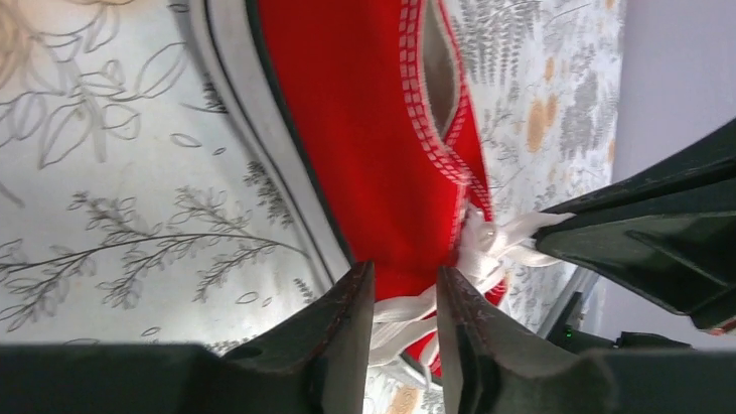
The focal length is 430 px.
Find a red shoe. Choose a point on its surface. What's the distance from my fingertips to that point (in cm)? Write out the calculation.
Where the fingertips would meet: at (407, 277), depth ≈ 14.9 cm
Red shoe: at (312, 43), depth ≈ 11.6 cm
Forward = object depth - fingertip depth = 11.6 - 14.9 = -3.3 cm
Right of the fingertips ≈ -2.5 cm
Down from the fingertips ≈ -6.7 cm
Straight-line distance = √(forward² + right² + down²) = √((-3.3)² + (-2.5)² + (-6.7)²) = 7.9 cm
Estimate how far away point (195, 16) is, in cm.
12.6
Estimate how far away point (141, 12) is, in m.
0.114
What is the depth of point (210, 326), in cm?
14.7
